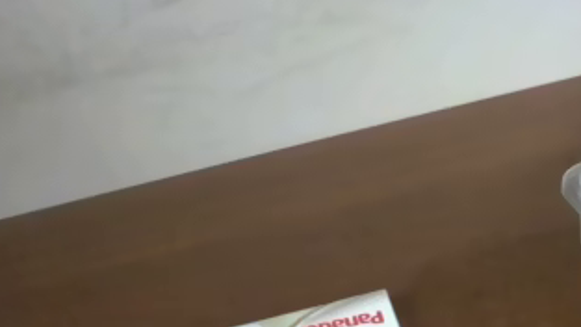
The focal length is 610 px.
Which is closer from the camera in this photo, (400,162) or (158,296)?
(158,296)

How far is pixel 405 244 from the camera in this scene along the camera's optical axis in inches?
17.06

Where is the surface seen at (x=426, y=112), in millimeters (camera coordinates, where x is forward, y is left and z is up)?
(638, -145, 54)

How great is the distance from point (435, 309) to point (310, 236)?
137 mm

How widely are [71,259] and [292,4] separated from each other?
12.11 inches

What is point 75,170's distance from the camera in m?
0.634

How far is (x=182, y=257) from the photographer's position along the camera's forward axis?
0.490m

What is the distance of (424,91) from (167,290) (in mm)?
336

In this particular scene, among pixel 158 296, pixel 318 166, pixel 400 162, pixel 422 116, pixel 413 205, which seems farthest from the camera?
pixel 422 116

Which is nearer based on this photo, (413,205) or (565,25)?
(413,205)

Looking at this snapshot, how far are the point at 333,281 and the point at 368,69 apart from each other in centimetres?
27.3

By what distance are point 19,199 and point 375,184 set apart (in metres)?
0.374

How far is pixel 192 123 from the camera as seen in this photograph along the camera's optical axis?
2.045ft

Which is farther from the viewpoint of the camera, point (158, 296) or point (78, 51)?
point (78, 51)

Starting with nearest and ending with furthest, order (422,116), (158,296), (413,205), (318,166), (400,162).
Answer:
(158,296)
(413,205)
(400,162)
(318,166)
(422,116)

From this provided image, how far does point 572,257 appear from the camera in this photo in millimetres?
373

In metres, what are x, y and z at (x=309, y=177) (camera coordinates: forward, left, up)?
(0.568, -0.019, -0.014)

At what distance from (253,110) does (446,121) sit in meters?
0.196

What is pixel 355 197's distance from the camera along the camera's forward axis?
511 millimetres

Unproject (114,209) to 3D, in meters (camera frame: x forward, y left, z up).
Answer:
(0.606, 0.172, -0.046)

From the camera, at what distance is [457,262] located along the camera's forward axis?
1.306ft

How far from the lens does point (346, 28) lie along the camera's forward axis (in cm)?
59.8

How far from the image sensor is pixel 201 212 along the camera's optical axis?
55.3cm
